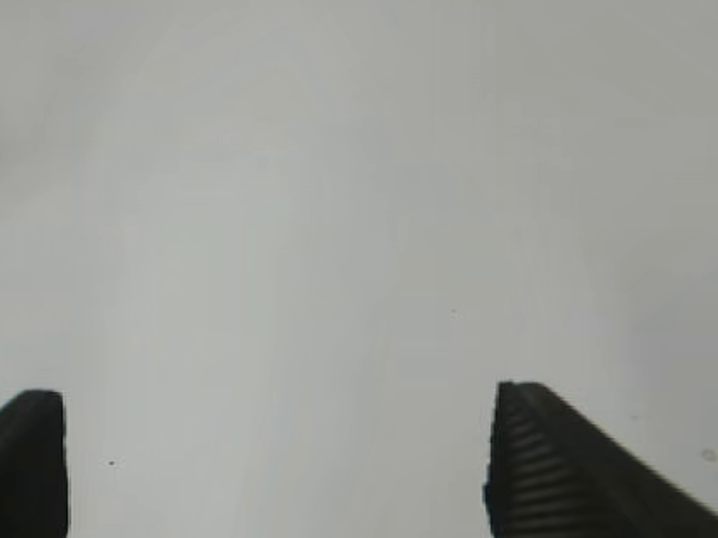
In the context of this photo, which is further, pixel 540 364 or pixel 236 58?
pixel 236 58

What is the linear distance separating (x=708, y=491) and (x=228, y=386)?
21.8 cm

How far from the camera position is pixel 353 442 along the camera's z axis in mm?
375

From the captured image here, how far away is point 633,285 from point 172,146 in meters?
0.261

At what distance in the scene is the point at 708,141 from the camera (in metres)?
0.512

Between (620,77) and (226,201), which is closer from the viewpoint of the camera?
(226,201)

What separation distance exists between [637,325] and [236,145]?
0.235m

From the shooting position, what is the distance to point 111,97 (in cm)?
48.8

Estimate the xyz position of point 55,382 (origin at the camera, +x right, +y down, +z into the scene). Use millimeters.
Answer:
(-140, 53, 376)

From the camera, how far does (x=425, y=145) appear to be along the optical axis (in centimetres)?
48.9

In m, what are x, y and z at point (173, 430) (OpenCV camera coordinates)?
(-0.083, 0.073, 0.369)

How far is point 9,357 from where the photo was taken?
38.1cm

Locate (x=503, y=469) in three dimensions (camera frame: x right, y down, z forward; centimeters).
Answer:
(2.0, 2.8, 11.7)

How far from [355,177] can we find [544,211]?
10.5 centimetres

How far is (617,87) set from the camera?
534 mm

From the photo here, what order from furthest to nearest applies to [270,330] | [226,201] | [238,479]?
[226,201] > [270,330] > [238,479]

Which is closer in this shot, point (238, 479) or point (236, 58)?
point (238, 479)

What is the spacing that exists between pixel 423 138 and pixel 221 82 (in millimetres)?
128

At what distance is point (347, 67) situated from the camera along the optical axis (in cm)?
52.3

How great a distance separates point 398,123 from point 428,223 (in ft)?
0.252

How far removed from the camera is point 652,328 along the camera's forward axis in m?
0.429

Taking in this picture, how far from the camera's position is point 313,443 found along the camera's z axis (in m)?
0.372

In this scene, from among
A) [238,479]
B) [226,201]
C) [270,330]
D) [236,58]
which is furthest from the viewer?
[236,58]
